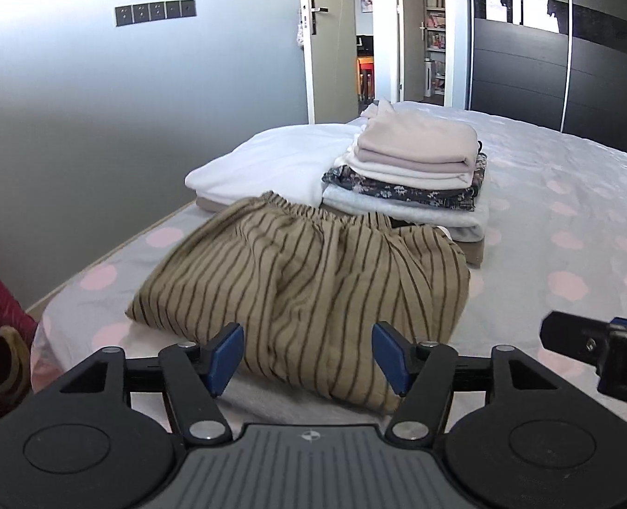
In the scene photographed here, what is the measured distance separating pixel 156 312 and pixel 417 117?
19.93 inches

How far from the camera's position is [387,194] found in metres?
0.49

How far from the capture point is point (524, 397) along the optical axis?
63 mm

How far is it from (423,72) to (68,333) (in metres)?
4.27

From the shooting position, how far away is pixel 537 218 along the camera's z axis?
0.59 m

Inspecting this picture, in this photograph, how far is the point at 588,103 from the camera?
1.60 meters

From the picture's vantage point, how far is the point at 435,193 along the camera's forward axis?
46.4cm

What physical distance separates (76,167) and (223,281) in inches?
46.67

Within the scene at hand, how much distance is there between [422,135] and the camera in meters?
0.48

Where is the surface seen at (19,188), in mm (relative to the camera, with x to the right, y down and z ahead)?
(-1040, -229, 879)

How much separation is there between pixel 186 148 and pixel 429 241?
1.41 metres

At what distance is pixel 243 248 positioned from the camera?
0.984 feet

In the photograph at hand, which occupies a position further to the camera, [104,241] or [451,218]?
[104,241]

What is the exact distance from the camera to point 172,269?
0.30 meters

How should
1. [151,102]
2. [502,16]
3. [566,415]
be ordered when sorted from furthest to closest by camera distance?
[502,16] → [151,102] → [566,415]

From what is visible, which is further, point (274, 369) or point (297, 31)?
point (297, 31)

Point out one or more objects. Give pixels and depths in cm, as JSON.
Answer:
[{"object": "white pillow", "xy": [261, 164], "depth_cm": 60.1}]

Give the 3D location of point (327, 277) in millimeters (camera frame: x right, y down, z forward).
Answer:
(10, 17, 255)
